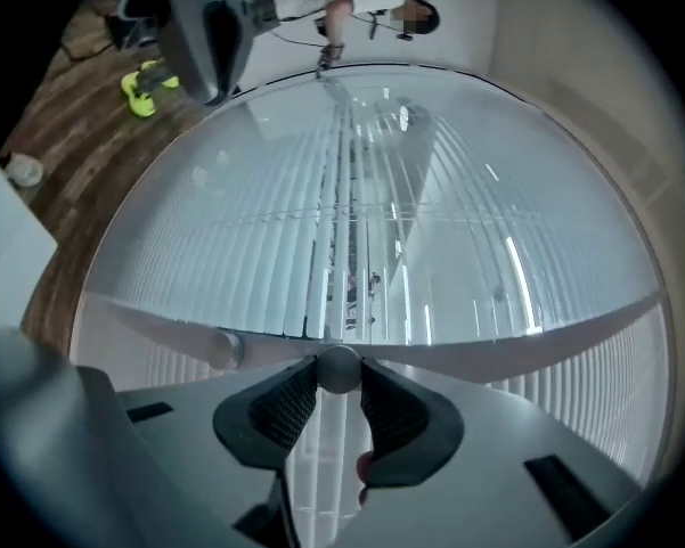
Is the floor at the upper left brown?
Yes, it's brown.
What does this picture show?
A wide-angle view past dark gripper jaws shows a large shiny whitish surface with reflections of blinds, with a brown floor and part of a person at the top.
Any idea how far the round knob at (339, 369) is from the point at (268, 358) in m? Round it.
0.06
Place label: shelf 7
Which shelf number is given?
Shelf 7
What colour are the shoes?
The shoes are bright neon yellow.
